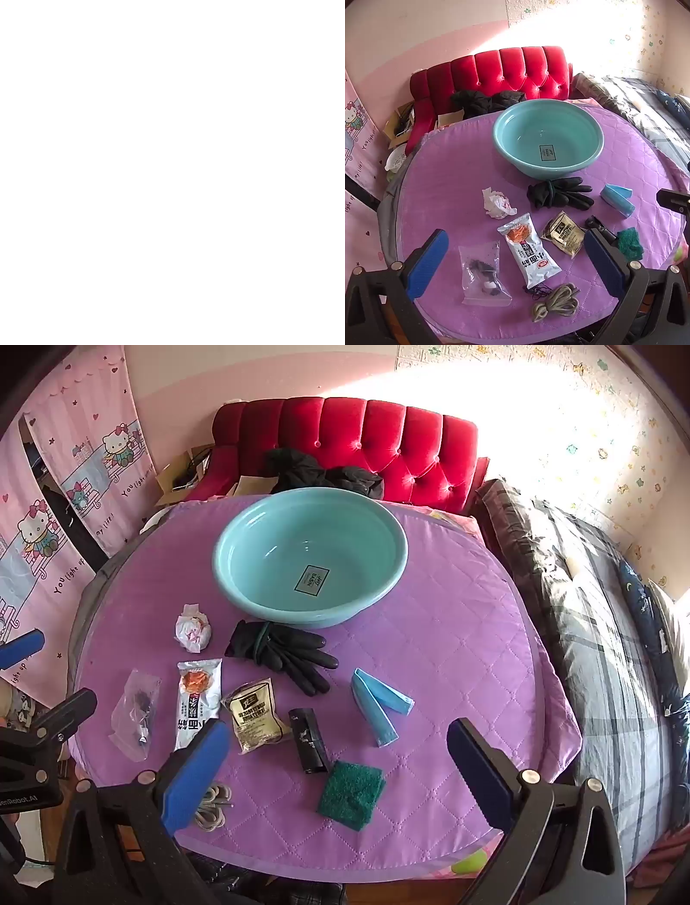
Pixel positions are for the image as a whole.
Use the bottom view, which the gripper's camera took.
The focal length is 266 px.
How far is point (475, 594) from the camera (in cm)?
40.8
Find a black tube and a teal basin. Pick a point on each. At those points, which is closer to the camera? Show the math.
Black tube: at (309, 741), depth ~ 28.6 cm
Teal basin: at (311, 562), depth ~ 43.5 cm
Depths: 28.6 < 43.5
Closer: black tube
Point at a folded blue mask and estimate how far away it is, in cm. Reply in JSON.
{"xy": [377, 705], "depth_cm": 29.4}
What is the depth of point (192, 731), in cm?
29.0
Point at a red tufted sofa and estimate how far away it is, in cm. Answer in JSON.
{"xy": [380, 444], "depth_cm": 90.2}
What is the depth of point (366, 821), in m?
0.25
